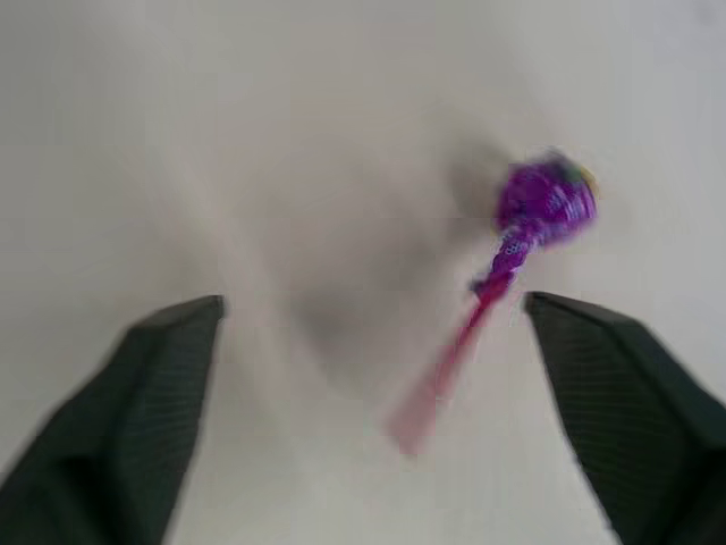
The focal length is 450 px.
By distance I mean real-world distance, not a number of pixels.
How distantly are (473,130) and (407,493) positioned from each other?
108 mm

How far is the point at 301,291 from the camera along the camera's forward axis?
11.8cm

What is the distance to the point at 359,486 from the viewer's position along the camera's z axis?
106mm

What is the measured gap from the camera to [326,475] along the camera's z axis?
10.5 cm

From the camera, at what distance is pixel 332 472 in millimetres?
105

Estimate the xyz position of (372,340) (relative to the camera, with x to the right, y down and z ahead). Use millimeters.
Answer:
(5, 19, 118)

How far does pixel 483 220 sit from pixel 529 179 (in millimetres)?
18

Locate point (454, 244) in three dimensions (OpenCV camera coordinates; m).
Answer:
(0.029, -0.007, 0.132)

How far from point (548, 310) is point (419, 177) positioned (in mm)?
59

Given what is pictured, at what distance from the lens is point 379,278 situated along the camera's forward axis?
0.124 meters

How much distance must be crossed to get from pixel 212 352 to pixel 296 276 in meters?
0.033

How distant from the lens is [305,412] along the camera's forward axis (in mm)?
109

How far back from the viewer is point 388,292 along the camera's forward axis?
0.123m

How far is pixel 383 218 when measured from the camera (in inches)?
5.09

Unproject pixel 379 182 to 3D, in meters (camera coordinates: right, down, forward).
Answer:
(0.007, -0.026, 0.132)

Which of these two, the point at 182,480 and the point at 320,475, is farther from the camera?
the point at 320,475

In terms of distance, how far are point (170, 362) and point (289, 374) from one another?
0.044 metres

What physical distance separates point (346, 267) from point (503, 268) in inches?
1.62

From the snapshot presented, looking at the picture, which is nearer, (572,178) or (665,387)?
(665,387)

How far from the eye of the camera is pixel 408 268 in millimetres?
127
